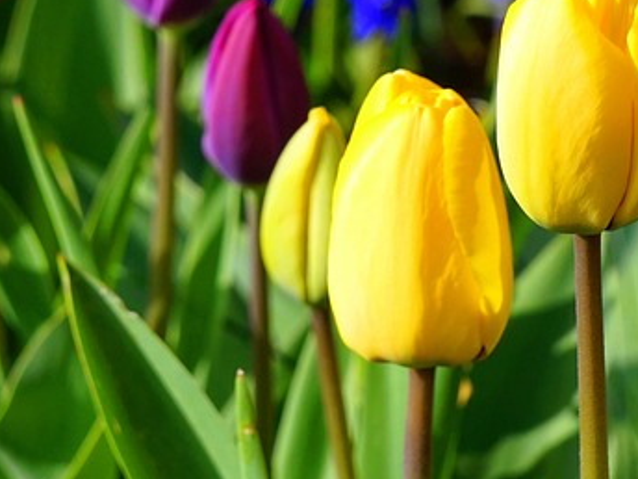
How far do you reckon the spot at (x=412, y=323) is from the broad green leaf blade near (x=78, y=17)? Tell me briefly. My estimate is 33.0 cm.
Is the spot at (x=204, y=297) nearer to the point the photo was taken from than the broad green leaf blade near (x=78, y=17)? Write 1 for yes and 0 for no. 1
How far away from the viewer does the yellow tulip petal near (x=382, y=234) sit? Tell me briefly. The depth is 54.3 cm.
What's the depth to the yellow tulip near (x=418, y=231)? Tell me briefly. The depth is 54.1 cm.
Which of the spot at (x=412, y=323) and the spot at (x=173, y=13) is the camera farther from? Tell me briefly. The spot at (x=173, y=13) is the farther one.
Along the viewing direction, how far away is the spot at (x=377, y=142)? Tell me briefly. The spot at (x=377, y=142) sits about 53.9 cm away.
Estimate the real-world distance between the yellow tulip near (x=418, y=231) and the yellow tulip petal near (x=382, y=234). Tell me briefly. Best guess: 0.7 cm.
